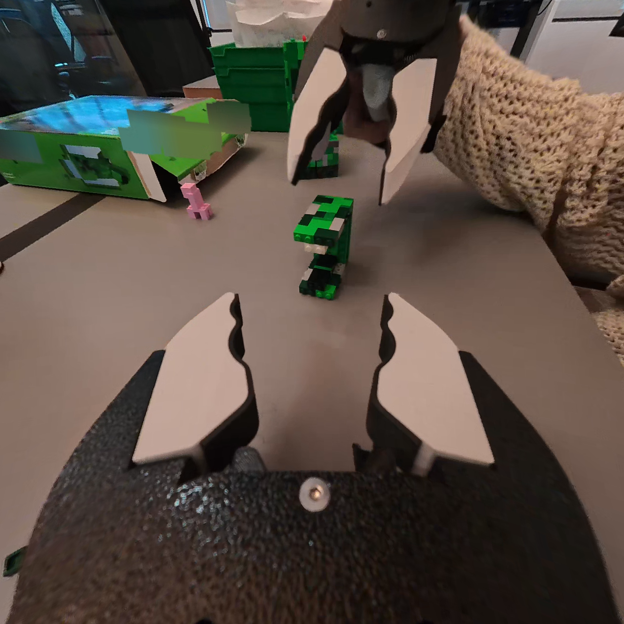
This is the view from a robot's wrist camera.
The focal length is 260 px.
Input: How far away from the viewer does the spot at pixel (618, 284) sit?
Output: 10.1 in
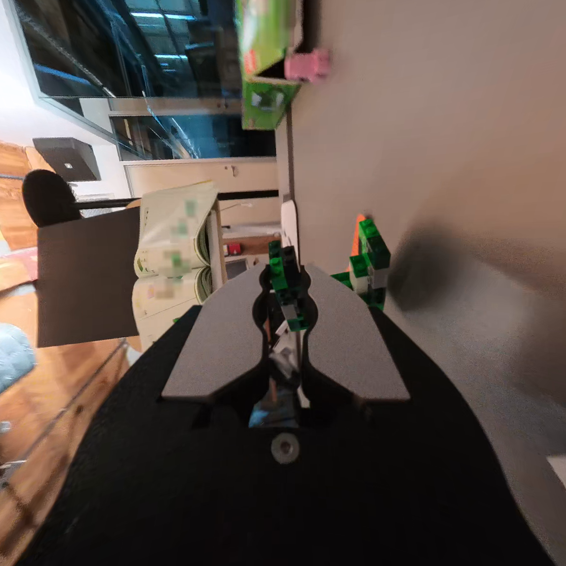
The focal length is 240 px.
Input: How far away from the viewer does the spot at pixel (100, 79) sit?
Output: 144.0 in
